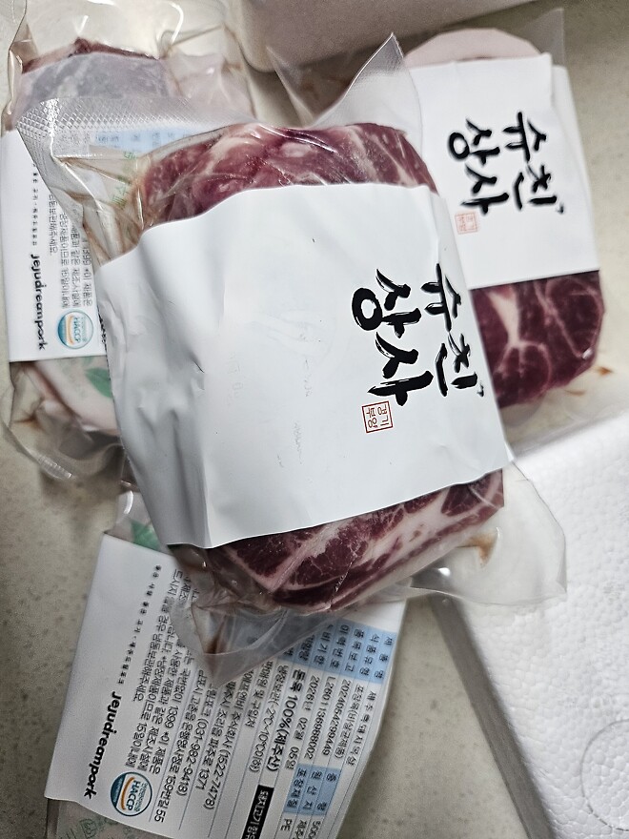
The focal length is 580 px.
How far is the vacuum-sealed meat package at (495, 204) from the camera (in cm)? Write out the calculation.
Edge pixels: (446, 32), (509, 431)
Real size: about 19.2 cm
Apparent size = sqrt((509 - 446)^2 + (431 - 32)^2) = 404 px
Depth = focal length * real size / apparent size = 580 * 19.2 / 404 = 27.6 cm
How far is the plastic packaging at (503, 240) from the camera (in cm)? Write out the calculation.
Edge pixels: (432, 38), (523, 456)
Real size: about 20.3 cm
Apparent size = sqrt((523 - 432)^2 + (456 - 38)^2) = 428 px
Depth = focal length * real size / apparent size = 580 * 20.3 / 428 = 27.5 cm
